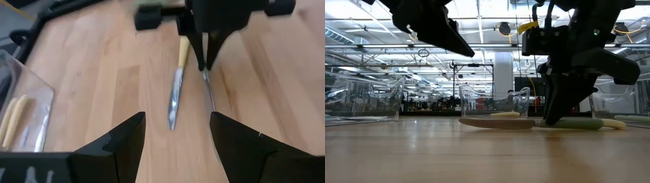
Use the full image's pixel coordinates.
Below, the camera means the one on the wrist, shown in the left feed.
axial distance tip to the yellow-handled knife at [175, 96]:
14.7 cm
